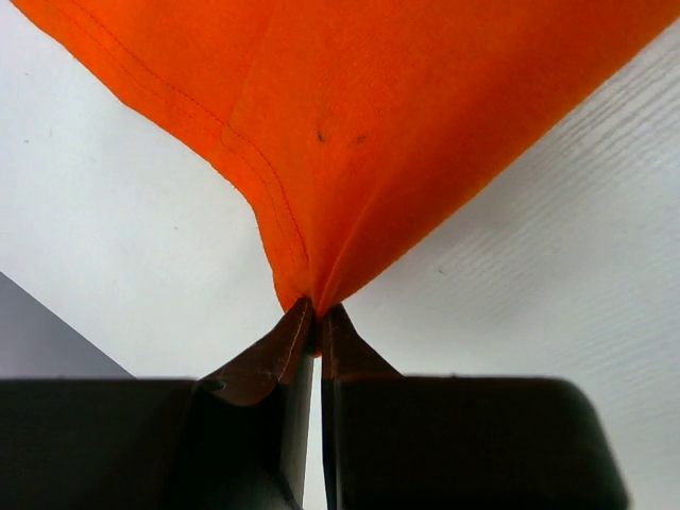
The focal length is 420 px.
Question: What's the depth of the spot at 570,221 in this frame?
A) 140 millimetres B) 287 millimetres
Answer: A

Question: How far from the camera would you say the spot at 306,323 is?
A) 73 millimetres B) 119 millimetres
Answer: B

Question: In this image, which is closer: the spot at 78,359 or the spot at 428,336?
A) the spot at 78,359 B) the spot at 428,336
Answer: B

